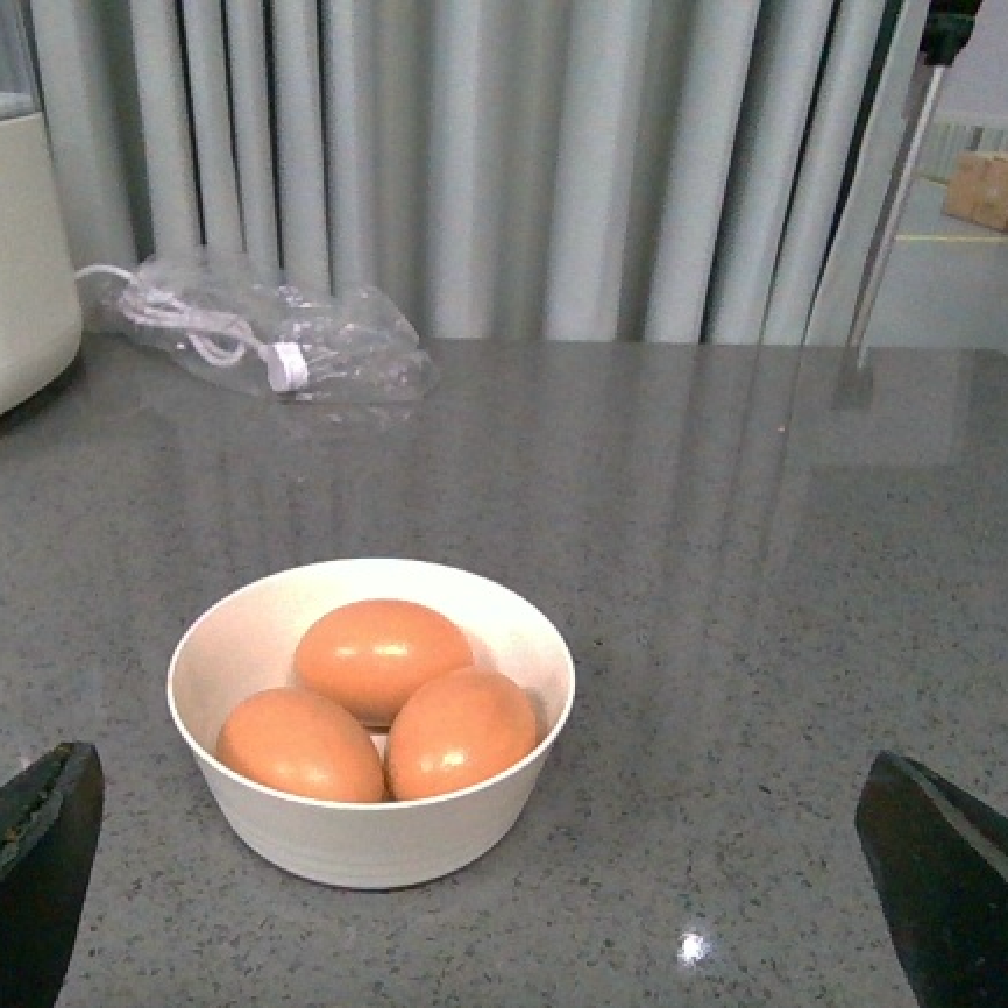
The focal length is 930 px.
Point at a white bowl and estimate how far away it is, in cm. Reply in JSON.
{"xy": [236, 650], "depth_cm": 30.0}
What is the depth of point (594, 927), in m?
0.25
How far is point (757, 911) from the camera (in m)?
0.26
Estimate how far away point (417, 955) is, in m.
0.24
